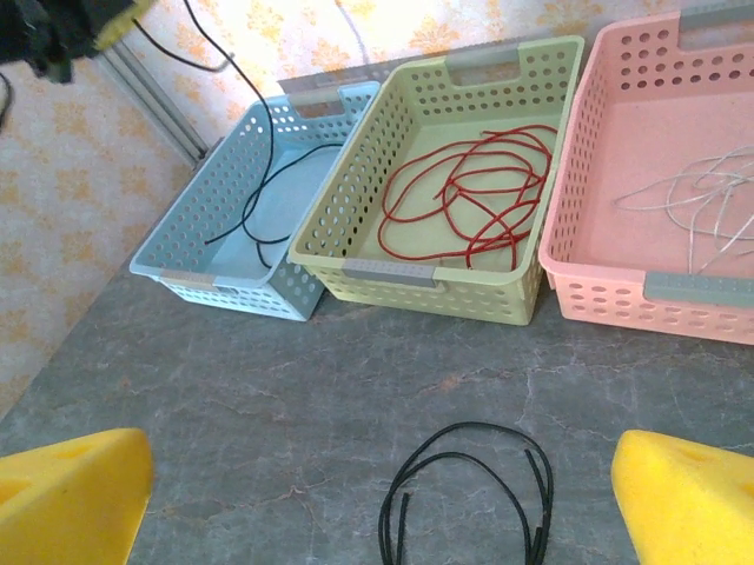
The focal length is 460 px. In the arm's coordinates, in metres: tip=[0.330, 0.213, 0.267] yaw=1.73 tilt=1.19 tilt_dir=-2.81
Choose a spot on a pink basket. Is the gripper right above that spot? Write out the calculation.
Pink basket: at (695, 288)
Going straight down, the gripper lands: below the picture
Offset right in the picture ≈ 0.122 m
Offset up in the picture ≈ 0.126 m
Picture right, in the arm's axes = (cos(yaw), sin(yaw)) = (cos(1.73), sin(1.73)) = (-0.159, 0.987)
Picture up, in the arm's axes = (-sin(yaw), cos(yaw)) = (-0.987, -0.159)
Move = offset right · picture right + offset up · picture up = 0.122 · (-0.159, 0.987) + 0.126 · (-0.987, -0.159) = (-0.144, 0.100) m
Goal = tip + move = (0.330, 0.213) + (-0.144, 0.100) = (0.186, 0.313) m
Length of the move = √((-0.144)² + 0.100²) = 0.175 m
Lined up (within 0.02 m)? 0.175 ≥ 0.02, so no
